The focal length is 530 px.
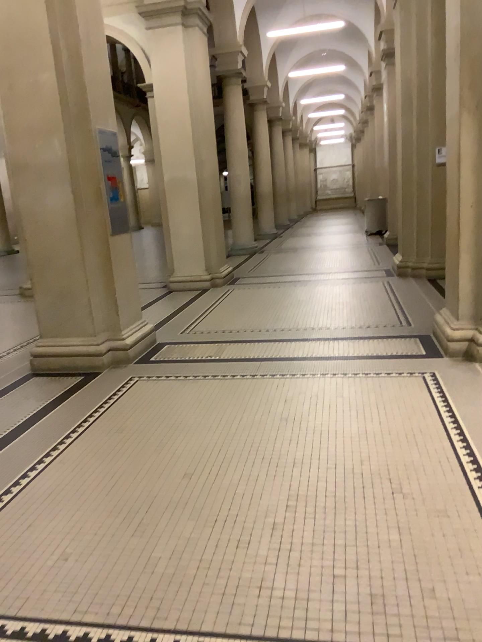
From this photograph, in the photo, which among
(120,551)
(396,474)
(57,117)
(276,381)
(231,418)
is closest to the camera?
(120,551)

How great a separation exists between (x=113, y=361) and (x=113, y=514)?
2.46m

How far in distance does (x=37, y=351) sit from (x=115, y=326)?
2.33 ft

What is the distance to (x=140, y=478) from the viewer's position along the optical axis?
9.09 ft

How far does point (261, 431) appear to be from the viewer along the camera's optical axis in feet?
10.6

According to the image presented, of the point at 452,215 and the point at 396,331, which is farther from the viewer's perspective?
the point at 396,331

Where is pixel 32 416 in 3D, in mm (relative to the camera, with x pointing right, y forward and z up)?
(-1464, 3758, -724)

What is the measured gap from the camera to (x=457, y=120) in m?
4.06

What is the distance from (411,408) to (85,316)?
2.97 meters

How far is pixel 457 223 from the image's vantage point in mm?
4234

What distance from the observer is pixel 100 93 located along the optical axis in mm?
4543

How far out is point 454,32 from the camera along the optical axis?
13.0ft

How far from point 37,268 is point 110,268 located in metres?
0.62

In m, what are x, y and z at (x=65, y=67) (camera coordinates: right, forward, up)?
(-1.43, 4.35, 2.02)

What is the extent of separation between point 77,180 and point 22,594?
11.2 feet

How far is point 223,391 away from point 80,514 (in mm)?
1661

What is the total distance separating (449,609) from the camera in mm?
1775

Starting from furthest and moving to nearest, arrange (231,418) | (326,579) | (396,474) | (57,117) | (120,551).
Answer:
(57,117)
(231,418)
(396,474)
(120,551)
(326,579)

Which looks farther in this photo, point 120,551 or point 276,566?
point 120,551

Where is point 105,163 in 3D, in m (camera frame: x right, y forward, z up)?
(-1.18, 4.66, 1.32)

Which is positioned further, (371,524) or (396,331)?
(396,331)

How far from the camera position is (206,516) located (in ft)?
7.87

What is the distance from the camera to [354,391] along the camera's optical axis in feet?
12.3
